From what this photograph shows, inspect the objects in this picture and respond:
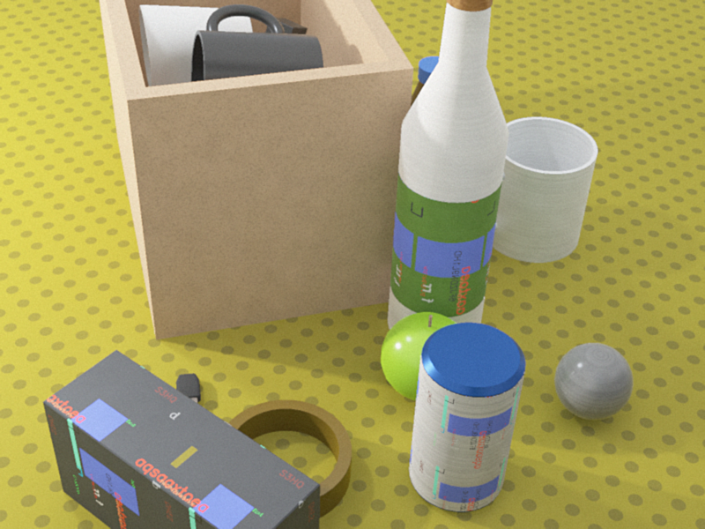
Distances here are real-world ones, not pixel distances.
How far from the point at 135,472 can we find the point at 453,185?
287 millimetres

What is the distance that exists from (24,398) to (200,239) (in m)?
0.177

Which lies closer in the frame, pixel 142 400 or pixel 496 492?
pixel 142 400

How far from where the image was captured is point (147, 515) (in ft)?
2.121

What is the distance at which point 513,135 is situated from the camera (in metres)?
0.934

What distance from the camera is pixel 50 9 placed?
126.9cm

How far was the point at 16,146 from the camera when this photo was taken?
3.415ft

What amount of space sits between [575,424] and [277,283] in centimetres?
25.4

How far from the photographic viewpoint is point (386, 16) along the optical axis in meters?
1.283

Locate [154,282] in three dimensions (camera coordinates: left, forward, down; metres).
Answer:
(0.151, 0.801, 0.014)

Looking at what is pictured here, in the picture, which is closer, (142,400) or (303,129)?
(142,400)

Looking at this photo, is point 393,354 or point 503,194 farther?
point 503,194

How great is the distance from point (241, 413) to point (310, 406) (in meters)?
0.049

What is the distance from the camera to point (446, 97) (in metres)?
0.706

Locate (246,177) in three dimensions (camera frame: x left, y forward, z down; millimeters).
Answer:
(77, 762, -63)

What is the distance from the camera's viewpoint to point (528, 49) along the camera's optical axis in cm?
122.9

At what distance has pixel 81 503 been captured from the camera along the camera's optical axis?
2.327 feet
